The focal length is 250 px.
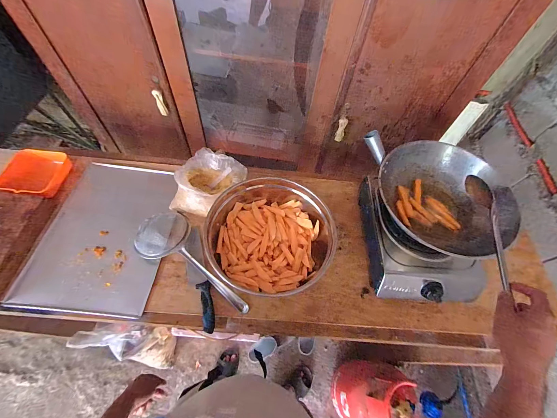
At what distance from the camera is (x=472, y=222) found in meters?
0.679

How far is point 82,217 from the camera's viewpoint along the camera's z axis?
2.576ft

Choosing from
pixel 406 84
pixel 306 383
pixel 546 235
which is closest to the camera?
pixel 406 84

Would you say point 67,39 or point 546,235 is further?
point 546,235

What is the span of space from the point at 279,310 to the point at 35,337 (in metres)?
1.764

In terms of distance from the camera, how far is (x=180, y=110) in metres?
1.006

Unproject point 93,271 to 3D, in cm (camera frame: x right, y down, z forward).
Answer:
(-51.8, 17.5, 70.5)

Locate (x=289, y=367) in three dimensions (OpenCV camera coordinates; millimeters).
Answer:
(65, 905, 1436)

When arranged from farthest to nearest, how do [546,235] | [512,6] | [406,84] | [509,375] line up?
1. [546,235]
2. [406,84]
3. [512,6]
4. [509,375]

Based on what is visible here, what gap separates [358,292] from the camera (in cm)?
71.4

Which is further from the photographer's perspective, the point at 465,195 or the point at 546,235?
the point at 546,235

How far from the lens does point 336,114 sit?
0.919m

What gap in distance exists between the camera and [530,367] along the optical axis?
13.83 inches

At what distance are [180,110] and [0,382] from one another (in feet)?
6.092

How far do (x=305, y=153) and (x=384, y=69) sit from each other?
44.8 cm

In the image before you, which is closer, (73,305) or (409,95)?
(73,305)

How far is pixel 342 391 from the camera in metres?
1.216

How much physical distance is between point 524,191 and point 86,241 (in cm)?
194.3

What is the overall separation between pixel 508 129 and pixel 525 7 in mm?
1070

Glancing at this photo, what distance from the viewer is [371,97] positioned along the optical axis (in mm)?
860

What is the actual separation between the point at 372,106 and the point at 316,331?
2.479ft

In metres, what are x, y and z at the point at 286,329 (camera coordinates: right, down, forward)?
(0.021, 0.314, 0.658)

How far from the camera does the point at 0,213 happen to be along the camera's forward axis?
0.692 meters
